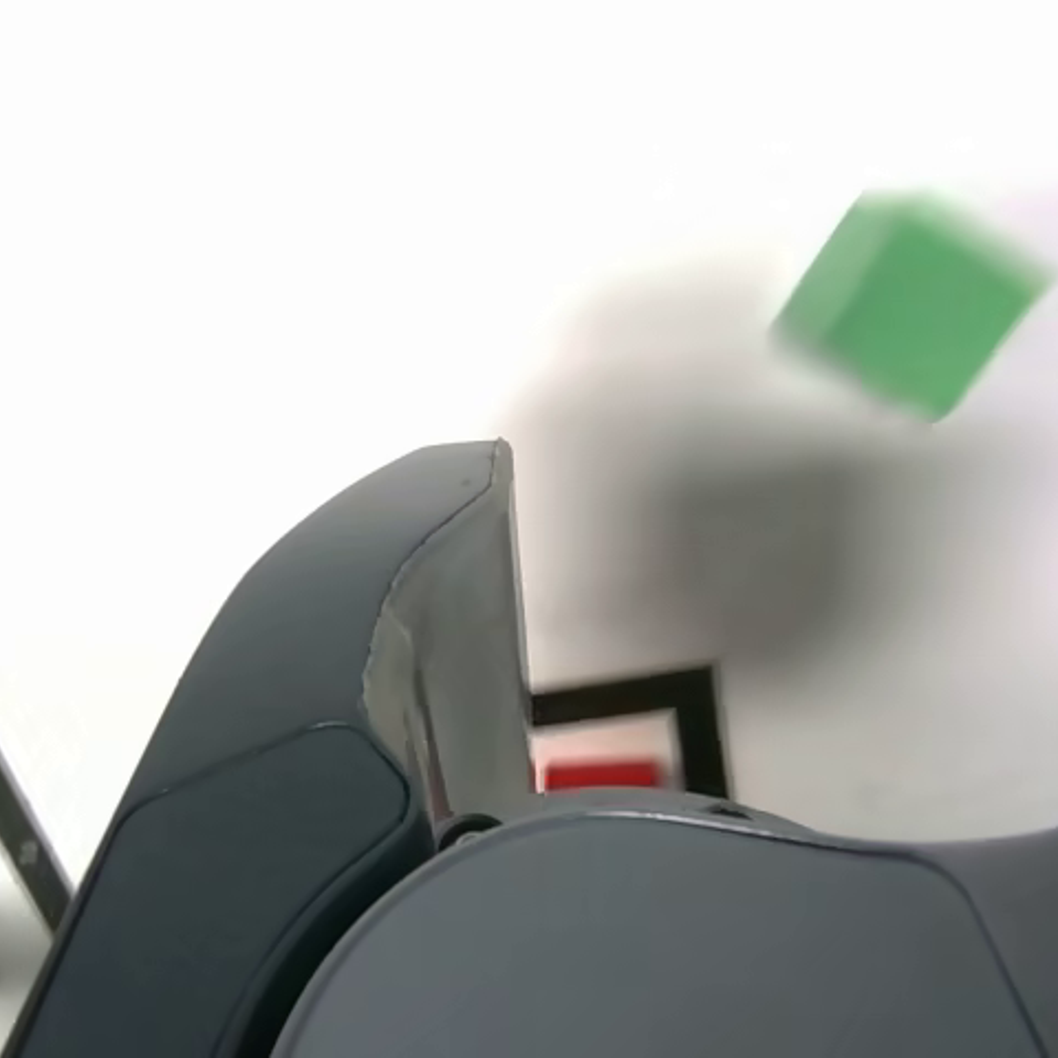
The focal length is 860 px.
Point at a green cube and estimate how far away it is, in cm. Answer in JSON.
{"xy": [913, 296], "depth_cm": 20.1}
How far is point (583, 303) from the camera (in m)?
0.25
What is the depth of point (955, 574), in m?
0.27
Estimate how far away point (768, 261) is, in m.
0.24
